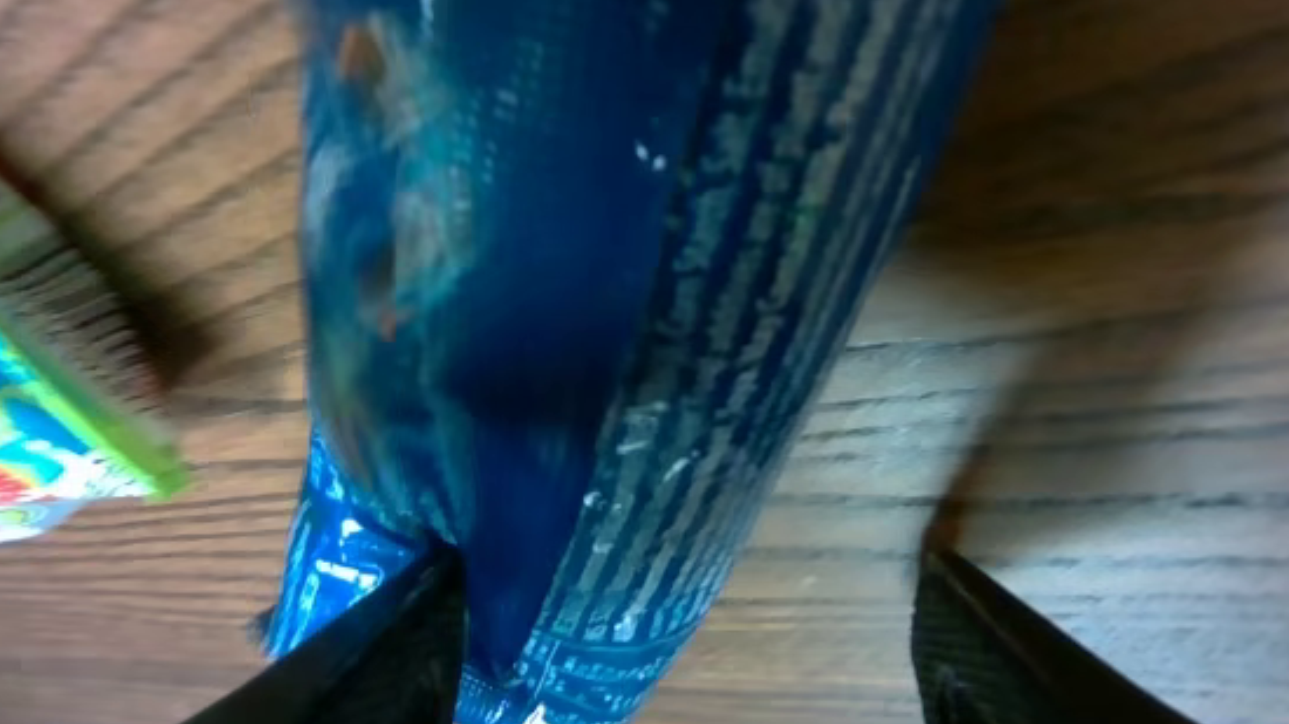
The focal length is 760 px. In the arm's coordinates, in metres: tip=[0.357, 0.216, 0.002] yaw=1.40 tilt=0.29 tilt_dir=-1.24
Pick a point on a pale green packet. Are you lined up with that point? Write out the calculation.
Pale green packet: pixel (57, 439)
Spot straight below the gripper: (687, 589)
Error right in the picture ≈ -0.082 m
Error up in the picture ≈ 0.013 m
Picture right, in the arm's axes = (cos(yaw), sin(yaw)) = (cos(1.40), sin(1.40)) = (0.170, 0.985)
Picture up, in the arm's axes = (-sin(yaw), cos(yaw)) = (-0.985, 0.170)
Move = error right × picture right + error up × picture up = -0.082 × (0.170, 0.985) + 0.013 × (-0.985, 0.170) = (-0.027, -0.079) m
New position = tip + move = (0.357, 0.216) + (-0.027, -0.079) = (0.330, 0.137) m
Distance to move = √((-0.027)² + (-0.079)²) = 0.083 m
Lined up (within 0.02 m)? 0.083 ≥ 0.02, so no
